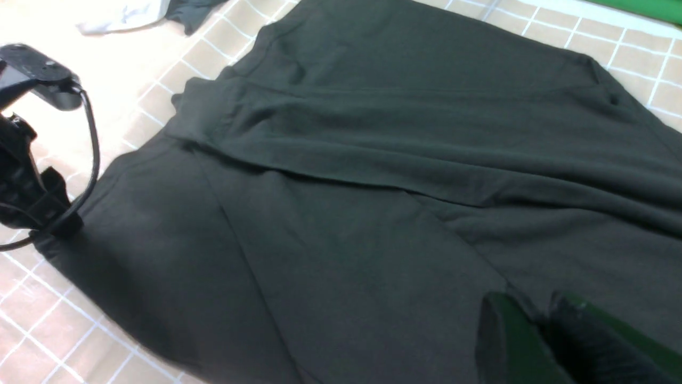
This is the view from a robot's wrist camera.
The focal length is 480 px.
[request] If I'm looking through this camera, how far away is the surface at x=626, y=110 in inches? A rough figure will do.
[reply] Roughly 17 inches from the viewpoint.
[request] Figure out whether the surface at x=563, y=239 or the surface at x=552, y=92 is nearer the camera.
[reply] The surface at x=563, y=239 sits closer.
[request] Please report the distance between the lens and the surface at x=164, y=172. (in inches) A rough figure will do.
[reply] Looks like 20 inches.
